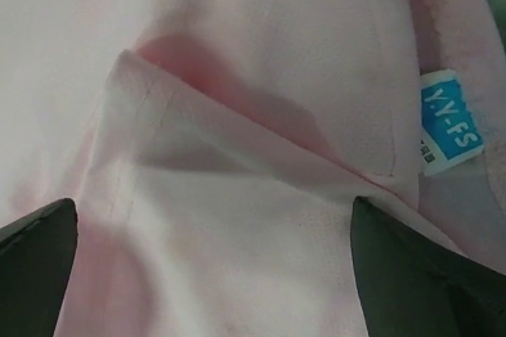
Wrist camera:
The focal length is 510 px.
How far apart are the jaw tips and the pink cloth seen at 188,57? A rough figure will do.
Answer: approximately 0.04 metres
